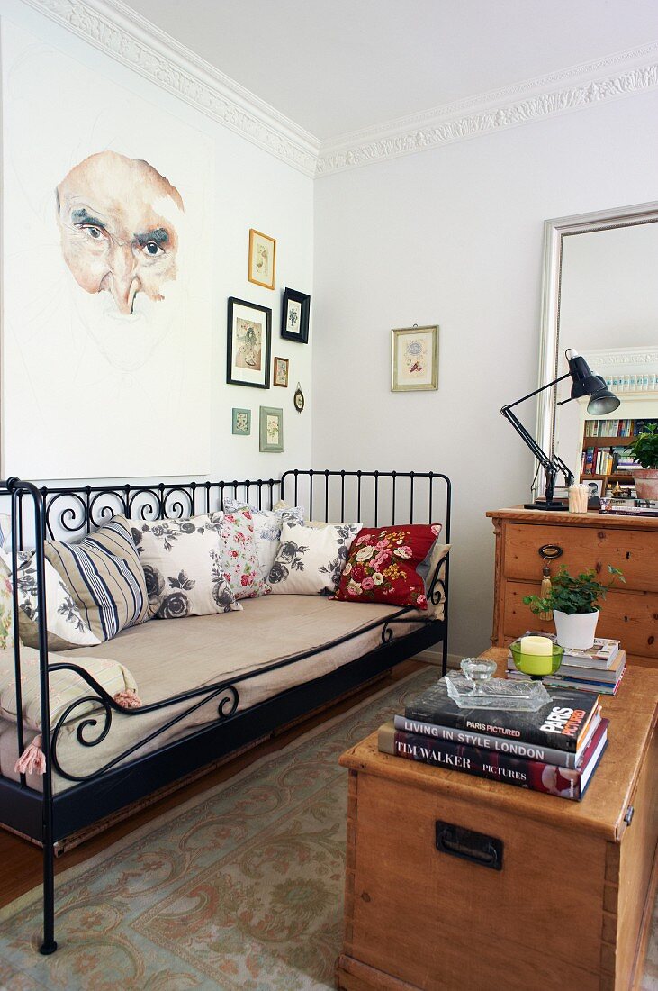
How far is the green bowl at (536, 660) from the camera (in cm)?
167.3
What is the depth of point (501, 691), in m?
1.428
